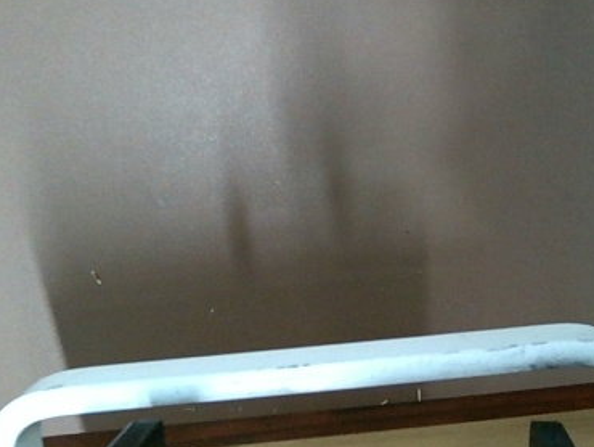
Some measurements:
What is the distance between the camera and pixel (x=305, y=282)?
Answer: About 29.9 cm.
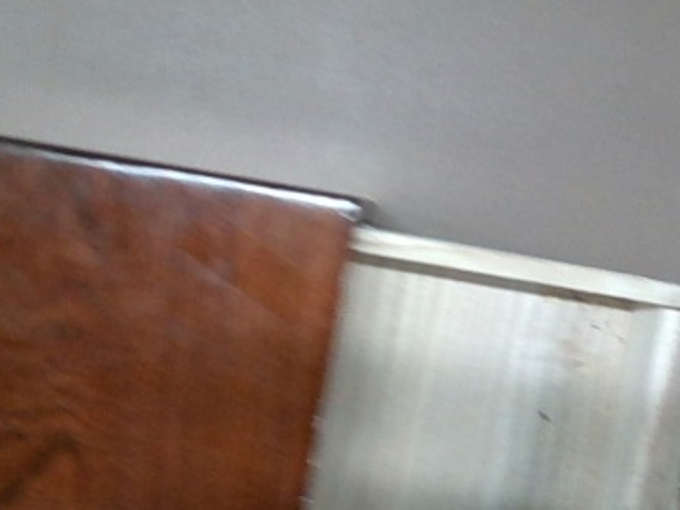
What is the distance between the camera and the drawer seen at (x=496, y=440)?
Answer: About 39.9 cm.
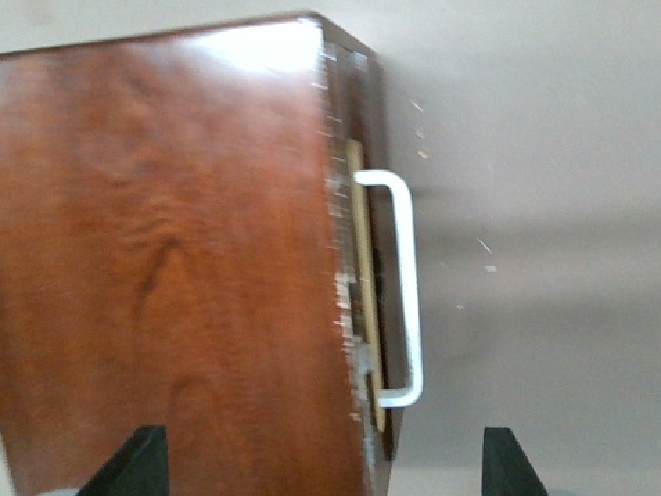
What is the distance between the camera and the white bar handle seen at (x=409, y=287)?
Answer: About 35.2 cm.
